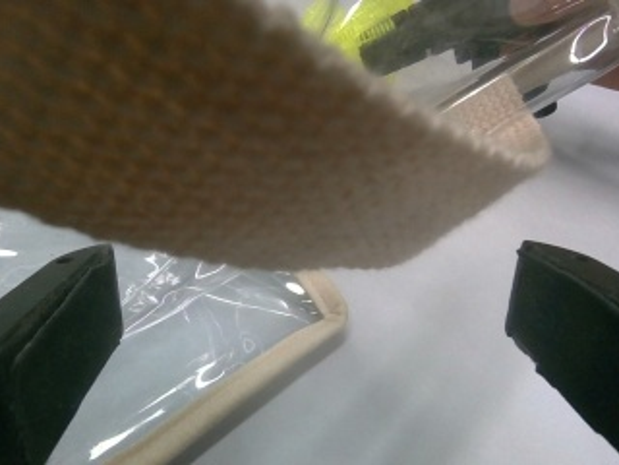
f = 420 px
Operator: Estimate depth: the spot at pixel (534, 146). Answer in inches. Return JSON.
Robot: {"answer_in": 4.0}
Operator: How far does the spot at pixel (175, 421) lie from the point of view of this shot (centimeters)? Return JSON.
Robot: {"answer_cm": 11.9}
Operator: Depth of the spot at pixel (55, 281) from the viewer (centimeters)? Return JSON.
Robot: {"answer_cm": 6.7}
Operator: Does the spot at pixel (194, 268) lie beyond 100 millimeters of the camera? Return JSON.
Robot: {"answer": true}
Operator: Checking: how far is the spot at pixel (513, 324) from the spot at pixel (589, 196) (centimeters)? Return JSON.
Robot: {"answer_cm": 24.8}
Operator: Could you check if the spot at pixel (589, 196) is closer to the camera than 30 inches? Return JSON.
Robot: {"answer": true}
